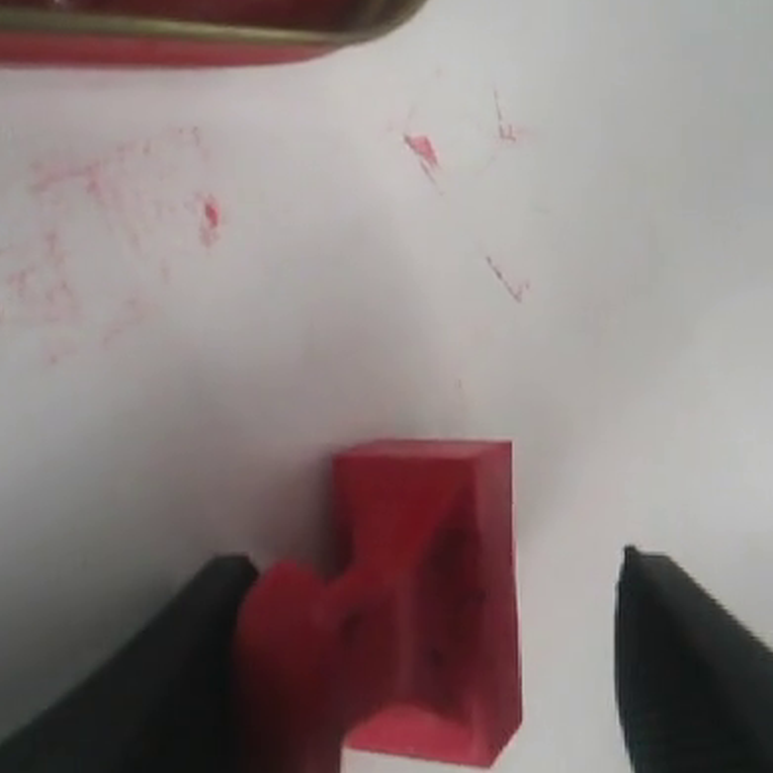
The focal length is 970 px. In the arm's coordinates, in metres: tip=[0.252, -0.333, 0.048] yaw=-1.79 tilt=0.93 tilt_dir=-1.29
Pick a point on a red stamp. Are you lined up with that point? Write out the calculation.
Red stamp: at (424, 617)
Where the gripper would land, going straight down: (425, 622)
Gap right in the picture ≈ 0.000 m
Gap up in the picture ≈ 0.000 m
Picture right, in the arm's axes = (cos(yaw), sin(yaw)) = (cos(-1.79), sin(-1.79)) = (-0.217, -0.976)
Picture up, in the arm's axes = (-sin(yaw), cos(yaw)) = (0.976, -0.217)
Move = gap right × picture right + gap up × picture up = 0.000 × (-0.217, -0.976) + 0.000 × (0.976, -0.217) = (0.000, 0.000) m
New position = tip + move = (0.252, -0.333) + (0.000, 0.000) = (0.252, -0.333) m
Length of the move = √(0.000² + 0.000²) = 0.000 m
Lined up (within 0.02 m)? 0.000 < 0.02, so yes
